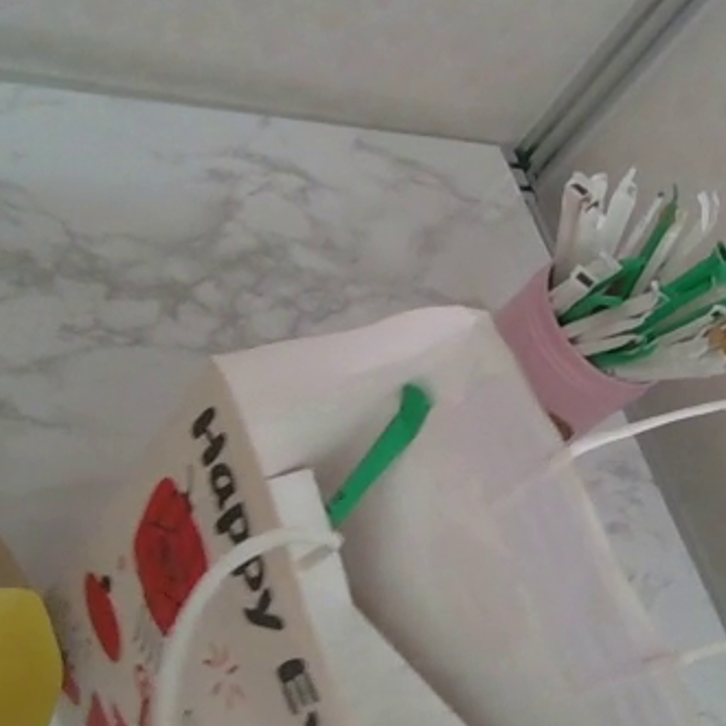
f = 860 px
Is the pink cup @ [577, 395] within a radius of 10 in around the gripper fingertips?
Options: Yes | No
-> No
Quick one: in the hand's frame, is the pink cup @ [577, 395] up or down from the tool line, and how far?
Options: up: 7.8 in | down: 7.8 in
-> down: 7.8 in
